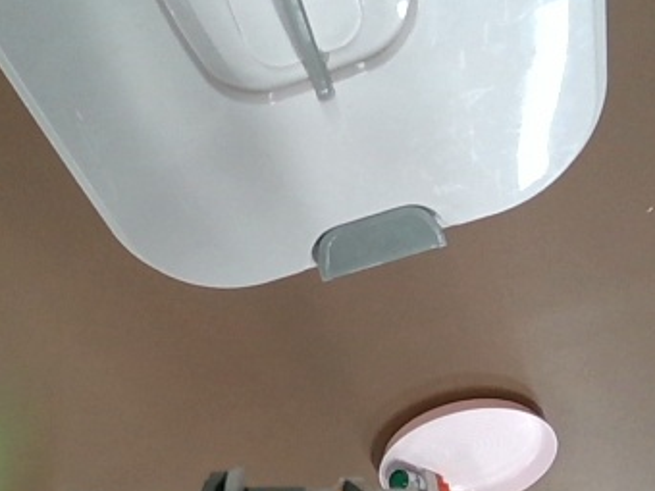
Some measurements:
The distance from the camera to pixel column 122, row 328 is 59.5 centimetres.
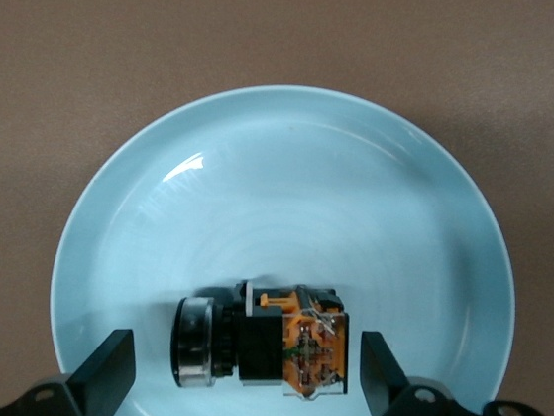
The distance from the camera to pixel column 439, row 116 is 16.1 centimetres.
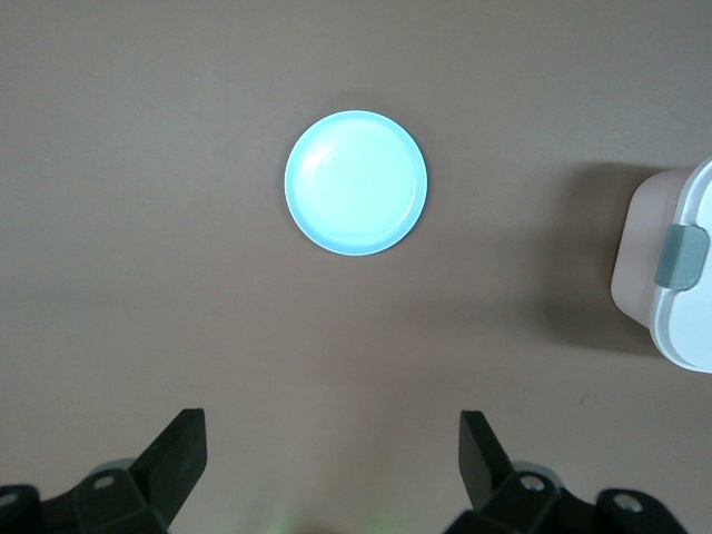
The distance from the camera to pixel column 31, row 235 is 60.5 centimetres.
